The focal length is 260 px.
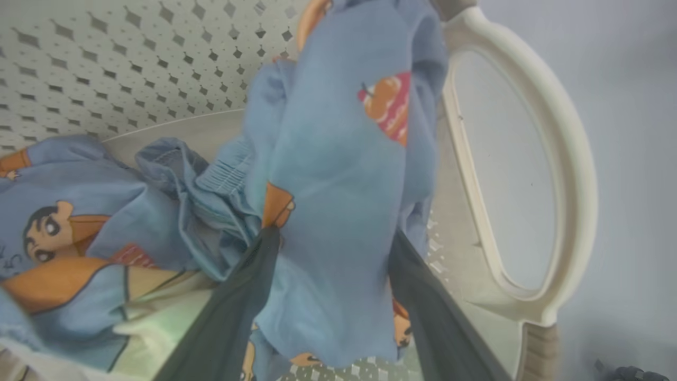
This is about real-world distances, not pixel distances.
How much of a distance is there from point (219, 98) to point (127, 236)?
0.351 ft

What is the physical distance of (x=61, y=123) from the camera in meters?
0.153

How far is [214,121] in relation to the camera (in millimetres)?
199

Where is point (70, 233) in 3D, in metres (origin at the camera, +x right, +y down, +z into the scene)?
(-0.159, 0.019, 0.145)

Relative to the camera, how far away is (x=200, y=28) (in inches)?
5.09

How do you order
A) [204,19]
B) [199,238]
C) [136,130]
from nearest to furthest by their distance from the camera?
[204,19], [199,238], [136,130]

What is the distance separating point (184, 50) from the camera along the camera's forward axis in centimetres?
13.9

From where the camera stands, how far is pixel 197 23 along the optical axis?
0.126m

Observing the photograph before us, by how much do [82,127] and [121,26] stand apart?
0.091m

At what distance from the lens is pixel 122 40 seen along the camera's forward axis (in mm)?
120

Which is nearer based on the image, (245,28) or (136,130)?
(245,28)

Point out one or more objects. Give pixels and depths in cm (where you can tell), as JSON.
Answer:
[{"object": "basket", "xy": [105, 64], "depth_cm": 12.9}, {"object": "handle", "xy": [573, 174]}, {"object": "clothes", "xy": [328, 159]}]

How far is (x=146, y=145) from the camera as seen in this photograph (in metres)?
0.191

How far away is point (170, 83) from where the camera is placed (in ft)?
0.520

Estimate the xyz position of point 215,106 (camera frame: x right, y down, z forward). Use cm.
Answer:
(-9.1, -7.1, 18.9)

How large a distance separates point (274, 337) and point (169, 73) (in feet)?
0.527

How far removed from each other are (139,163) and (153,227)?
0.062 meters
